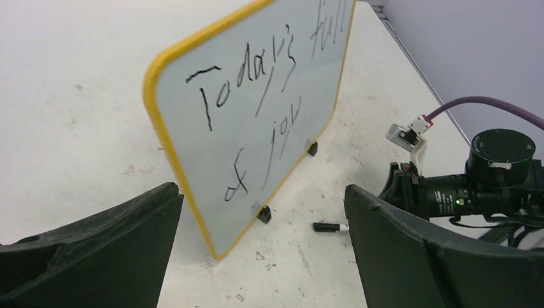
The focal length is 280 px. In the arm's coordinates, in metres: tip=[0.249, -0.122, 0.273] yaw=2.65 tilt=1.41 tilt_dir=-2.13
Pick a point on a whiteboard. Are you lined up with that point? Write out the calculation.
Whiteboard: at (240, 85)
Going straight down, the gripper lands at: (196, 261)
Error right in the picture ≈ -0.008 m, after correcting for the viewing angle (in raw pixels, the point is right of the landing spot)
Error up in the picture ≈ 0.109 m
Picture right, in the arm's axes = (cos(yaw), sin(yaw)) = (cos(2.65), sin(2.65)) = (-0.882, 0.472)
Picture up, in the arm's axes = (-sin(yaw), cos(yaw)) = (-0.472, -0.882)
Move = error right × picture right + error up × picture up = -0.008 × (-0.882, 0.472) + 0.109 × (-0.472, -0.882) = (-0.044, -0.100) m
Target = tip + move = (0.249, -0.122) + (-0.044, -0.100) = (0.205, -0.222) m
Length of the move = √((-0.044)² + (-0.100)²) = 0.109 m
Lined up (within 0.02 m)? 0.109 ≥ 0.02, so no
